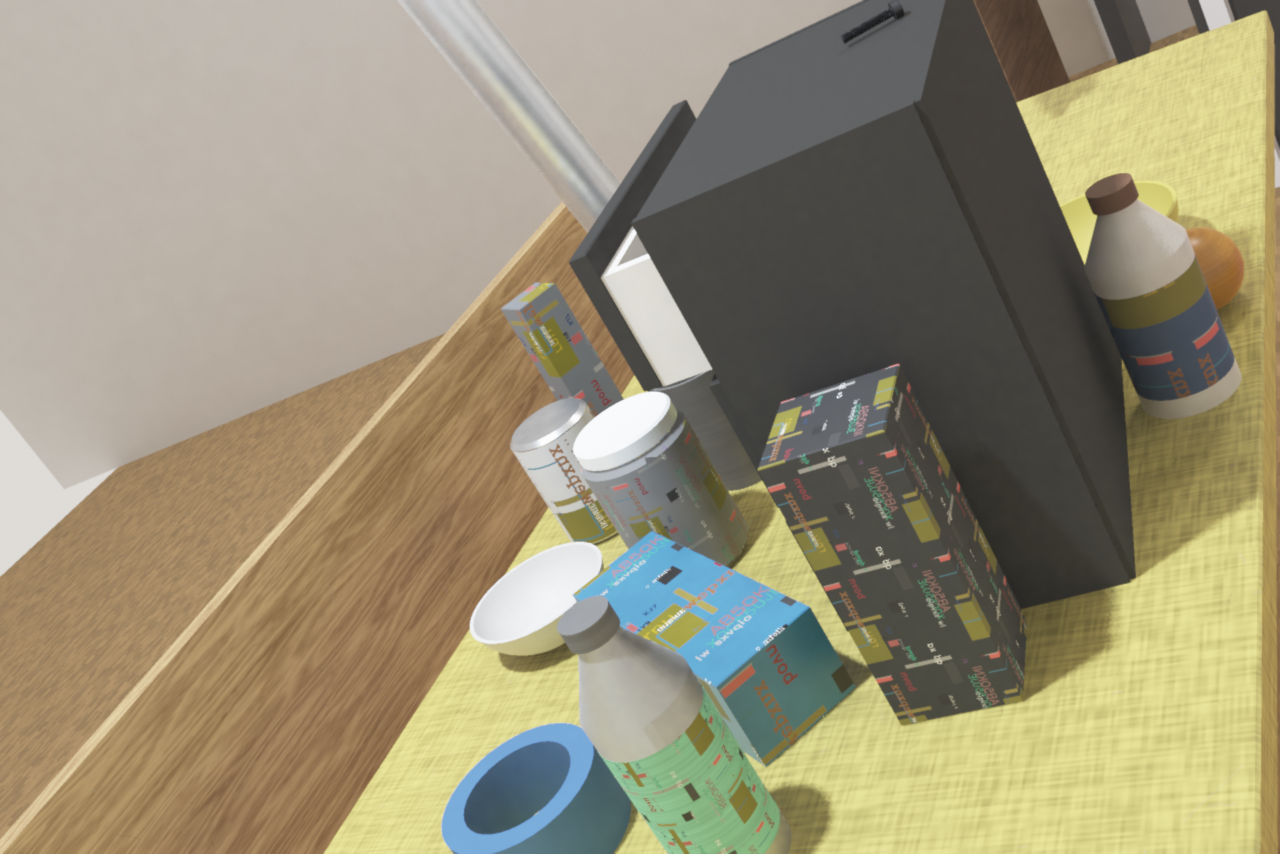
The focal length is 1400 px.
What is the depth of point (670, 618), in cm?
89.9
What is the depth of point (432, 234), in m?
4.86
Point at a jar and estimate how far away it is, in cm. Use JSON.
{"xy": [659, 479], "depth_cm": 101.1}
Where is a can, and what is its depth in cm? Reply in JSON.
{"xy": [562, 469], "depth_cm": 116.1}
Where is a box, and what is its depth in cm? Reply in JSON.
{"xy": [897, 547], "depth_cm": 73.9}
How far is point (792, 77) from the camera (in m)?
0.87
